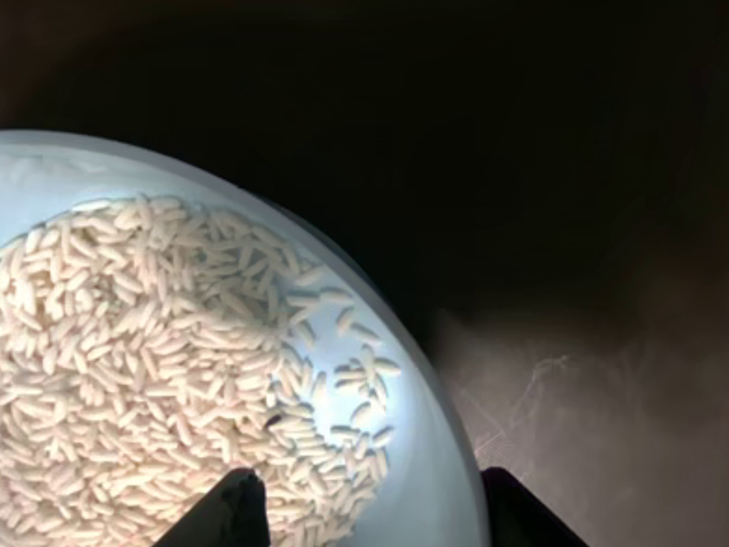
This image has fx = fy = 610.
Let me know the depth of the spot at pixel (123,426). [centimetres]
11.4 cm
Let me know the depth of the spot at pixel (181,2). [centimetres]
11.1 cm
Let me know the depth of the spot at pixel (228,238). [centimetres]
10.8 cm
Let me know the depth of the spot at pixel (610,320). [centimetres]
11.6 cm
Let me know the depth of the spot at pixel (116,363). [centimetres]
11.3 cm
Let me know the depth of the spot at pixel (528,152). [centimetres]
11.0 cm
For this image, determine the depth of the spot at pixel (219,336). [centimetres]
11.2 cm
